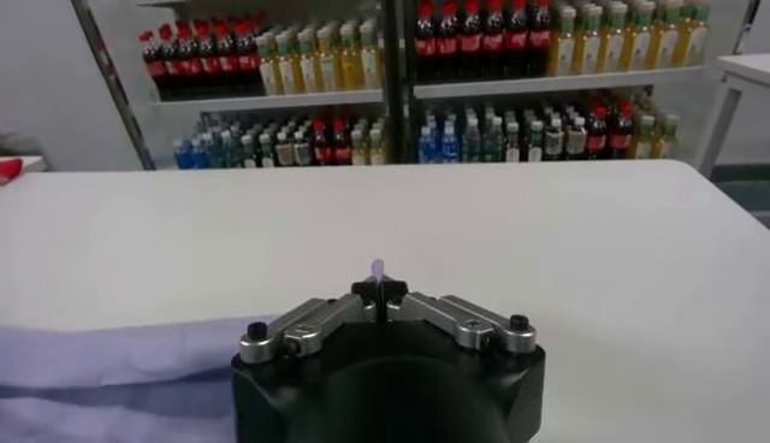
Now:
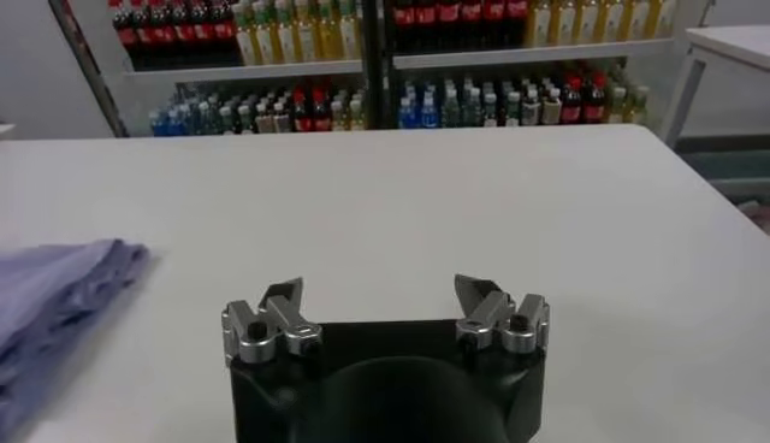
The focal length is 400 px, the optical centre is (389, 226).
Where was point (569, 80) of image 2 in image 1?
[594, 108]
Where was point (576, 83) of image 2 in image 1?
[602, 112]
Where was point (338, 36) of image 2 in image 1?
[359, 67]
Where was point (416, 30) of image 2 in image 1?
[437, 60]
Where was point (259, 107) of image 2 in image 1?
[279, 136]
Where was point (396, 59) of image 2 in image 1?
[416, 89]
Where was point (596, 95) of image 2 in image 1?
[623, 124]
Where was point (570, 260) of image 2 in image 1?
[611, 316]
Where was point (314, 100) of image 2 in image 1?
[334, 129]
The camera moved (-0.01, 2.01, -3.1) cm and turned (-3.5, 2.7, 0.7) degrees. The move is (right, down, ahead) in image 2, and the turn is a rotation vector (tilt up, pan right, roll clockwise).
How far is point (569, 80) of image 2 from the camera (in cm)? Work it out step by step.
Match in image 1: (594, 108)
Lens distortion: small
With the camera's turn undone = (594, 108) rotated by (3.5, -2.7, -0.7) degrees = (573, 82)
Shift in x = 573 - 569 = 4 px, too small to triangulate
Depth ≈ 139.0 cm
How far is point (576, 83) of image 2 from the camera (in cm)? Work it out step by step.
Match in image 1: (602, 112)
Lens distortion: small
With the camera's turn undone = (602, 112) rotated by (3.5, -2.7, -0.7) degrees = (581, 86)
Shift in x = 581 - 576 = 5 px, too small to triangulate
Depth ≈ 136.4 cm
